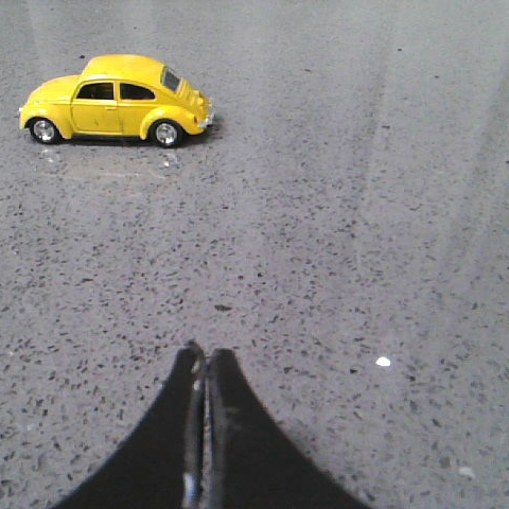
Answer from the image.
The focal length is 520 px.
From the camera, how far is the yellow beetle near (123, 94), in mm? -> 284 mm
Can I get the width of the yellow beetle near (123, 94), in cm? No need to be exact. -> 5 cm
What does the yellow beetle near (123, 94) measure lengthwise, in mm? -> 104 mm
